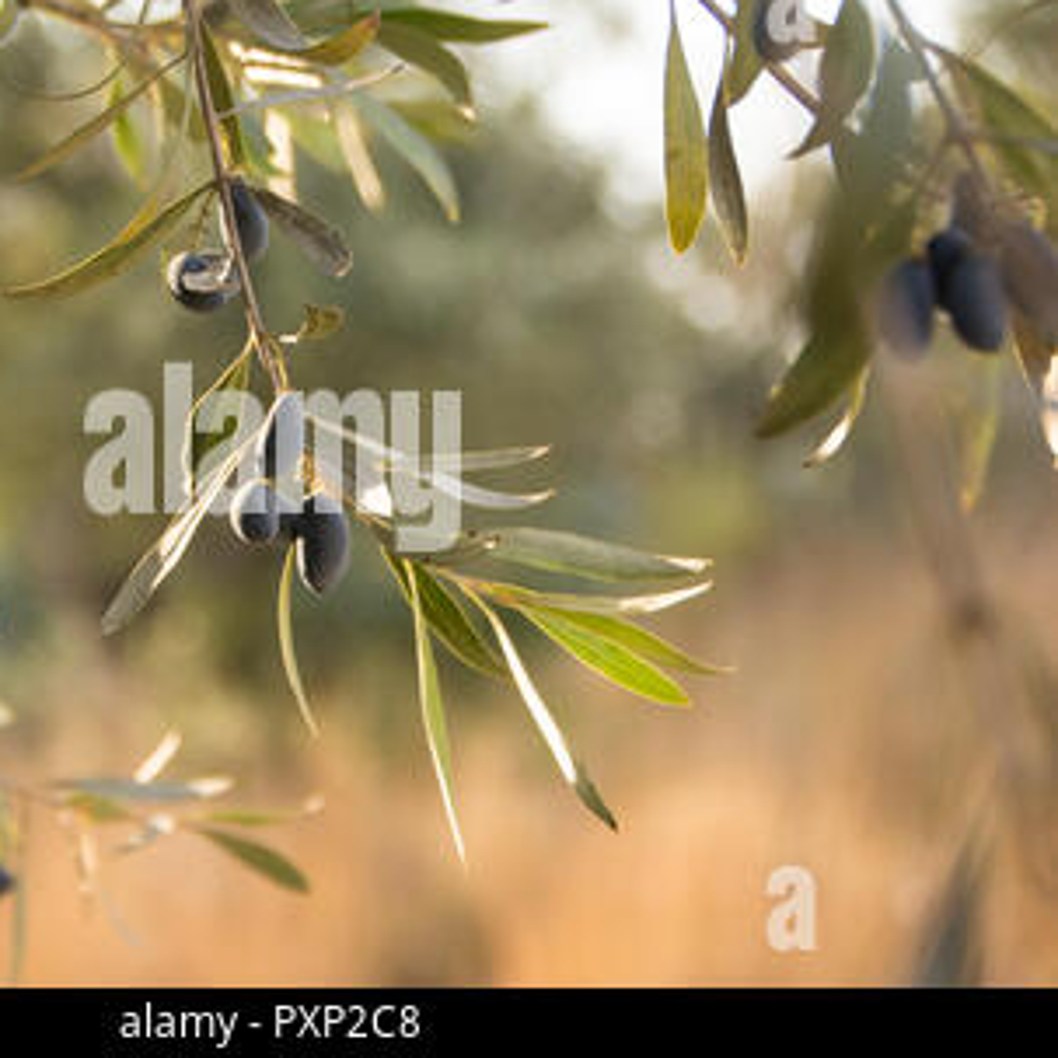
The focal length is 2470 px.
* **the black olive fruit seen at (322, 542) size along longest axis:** 2 centimetres
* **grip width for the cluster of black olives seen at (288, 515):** 2 centimetres
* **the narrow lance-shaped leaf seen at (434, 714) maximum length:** 6 centimetres
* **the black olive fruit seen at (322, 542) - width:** 1 centimetre
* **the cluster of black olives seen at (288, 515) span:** 4 centimetres
